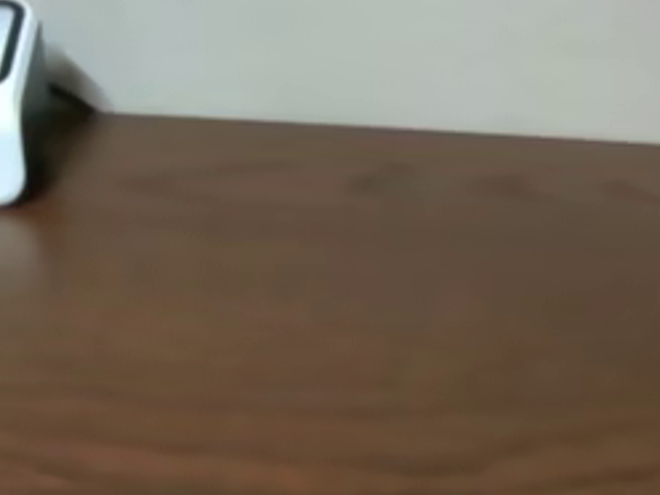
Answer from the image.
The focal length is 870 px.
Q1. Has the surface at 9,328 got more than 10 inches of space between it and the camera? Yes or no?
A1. yes

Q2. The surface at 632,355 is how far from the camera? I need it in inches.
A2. ~15.3 inches

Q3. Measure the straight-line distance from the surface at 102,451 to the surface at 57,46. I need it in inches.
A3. ~14.1 inches

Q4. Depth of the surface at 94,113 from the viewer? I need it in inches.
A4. ~24.5 inches

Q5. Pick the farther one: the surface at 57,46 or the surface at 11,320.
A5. the surface at 57,46

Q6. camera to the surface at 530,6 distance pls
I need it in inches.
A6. ~22.2 inches

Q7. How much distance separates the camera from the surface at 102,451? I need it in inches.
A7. ~13.1 inches

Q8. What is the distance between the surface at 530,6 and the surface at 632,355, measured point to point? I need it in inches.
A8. ~10.7 inches

